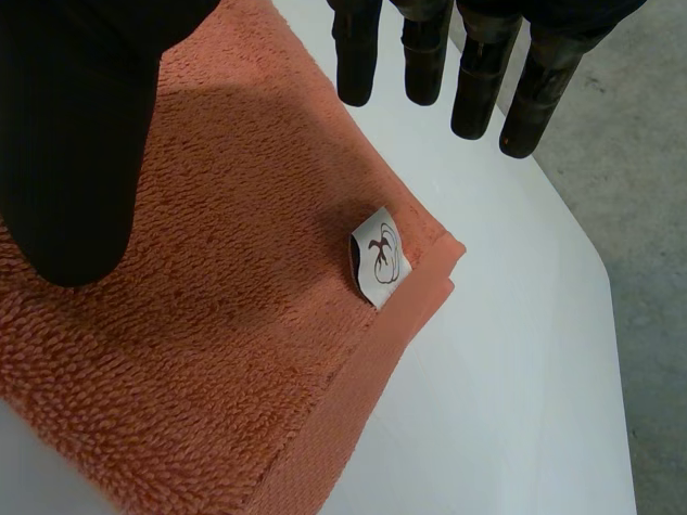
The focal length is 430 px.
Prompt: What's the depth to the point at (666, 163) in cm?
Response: 54.3 centimetres

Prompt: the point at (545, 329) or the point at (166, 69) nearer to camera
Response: the point at (166, 69)

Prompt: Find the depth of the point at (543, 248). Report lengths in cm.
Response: 41.9 centimetres

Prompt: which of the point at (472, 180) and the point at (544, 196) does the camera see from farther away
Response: the point at (544, 196)

